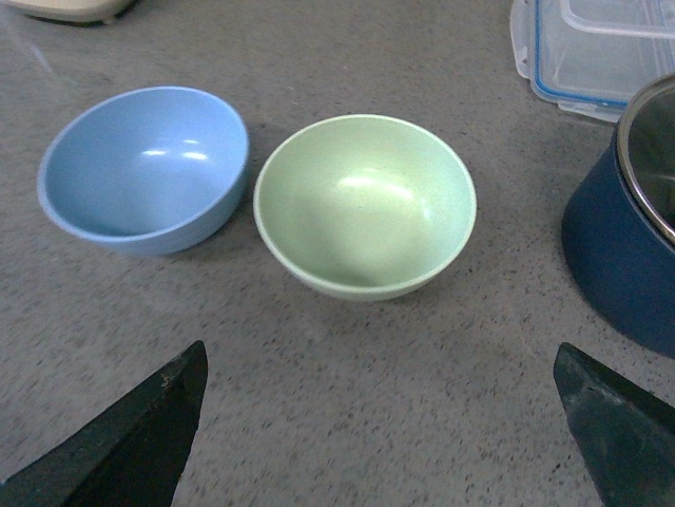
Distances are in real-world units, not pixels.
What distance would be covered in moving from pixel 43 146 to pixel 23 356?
0.188 m

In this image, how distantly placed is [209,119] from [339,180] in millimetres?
106

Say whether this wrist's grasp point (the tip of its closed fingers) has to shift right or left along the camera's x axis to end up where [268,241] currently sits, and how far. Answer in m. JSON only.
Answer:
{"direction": "left", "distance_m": 0.047}

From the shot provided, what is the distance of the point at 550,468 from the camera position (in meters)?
0.228

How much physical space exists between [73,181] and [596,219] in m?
0.332

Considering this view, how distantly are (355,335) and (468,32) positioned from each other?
0.342 meters

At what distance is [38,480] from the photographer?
5.9 centimetres

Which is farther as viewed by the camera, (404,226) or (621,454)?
(404,226)

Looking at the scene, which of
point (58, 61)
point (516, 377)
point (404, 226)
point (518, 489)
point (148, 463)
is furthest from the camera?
point (58, 61)

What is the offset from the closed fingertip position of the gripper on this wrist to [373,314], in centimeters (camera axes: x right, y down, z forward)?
(1.6, 1.4, 17.4)

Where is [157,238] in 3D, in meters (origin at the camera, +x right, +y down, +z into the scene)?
(-0.104, -0.012, 0.242)

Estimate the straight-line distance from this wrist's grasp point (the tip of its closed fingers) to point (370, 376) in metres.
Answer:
0.162

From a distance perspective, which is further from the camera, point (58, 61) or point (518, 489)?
point (58, 61)

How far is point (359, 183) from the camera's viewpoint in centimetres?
31.1

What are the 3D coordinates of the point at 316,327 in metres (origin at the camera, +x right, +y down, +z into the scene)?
(-0.013, 0.044, 0.270)

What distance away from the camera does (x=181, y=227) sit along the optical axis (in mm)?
243

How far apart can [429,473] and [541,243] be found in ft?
0.573

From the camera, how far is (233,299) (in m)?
0.281

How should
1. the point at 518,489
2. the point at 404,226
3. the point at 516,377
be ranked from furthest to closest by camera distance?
the point at 404,226 > the point at 516,377 > the point at 518,489

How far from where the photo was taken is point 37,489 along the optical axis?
2.26 inches

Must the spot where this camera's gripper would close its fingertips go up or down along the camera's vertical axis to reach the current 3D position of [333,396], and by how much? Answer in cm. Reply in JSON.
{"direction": "down", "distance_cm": 5.9}

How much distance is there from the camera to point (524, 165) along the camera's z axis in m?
0.335

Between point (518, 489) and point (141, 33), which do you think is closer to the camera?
point (518, 489)

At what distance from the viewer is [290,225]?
27.7 cm

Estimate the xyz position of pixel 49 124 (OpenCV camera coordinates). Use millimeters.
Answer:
(-255, -118, 366)

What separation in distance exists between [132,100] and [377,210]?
0.641ft

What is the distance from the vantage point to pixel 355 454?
233mm
